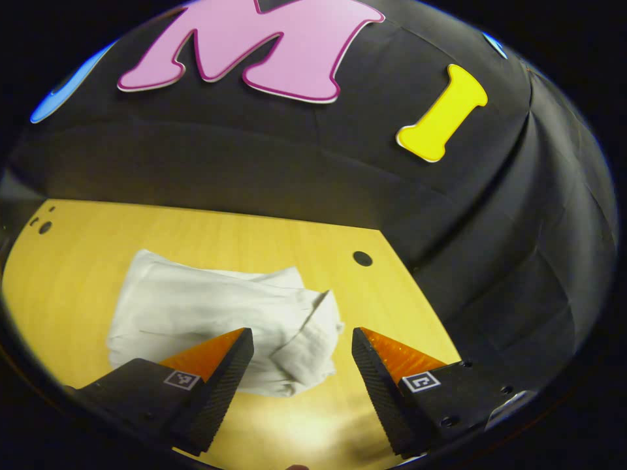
Question: From the camera, how far is pixel (244, 196)?
a) 26 cm
b) 69 cm
c) 113 cm
d) 42 cm
Answer: d) 42 cm

Question: For the log: distance between pixel (260, 203) and pixel (244, 196)?
a) 20 cm
b) 10 cm
c) 5 cm
d) 43 cm
Answer: c) 5 cm

Question: What distance is pixel (332, 385) from the camera at?
a) 24 cm
b) 46 cm
c) 169 cm
d) 88 cm
Answer: a) 24 cm

Question: Depth comparison between pixel (187, 290) and pixel (260, 203): which is farther?
a) pixel (187, 290)
b) pixel (260, 203)
Answer: b) pixel (260, 203)

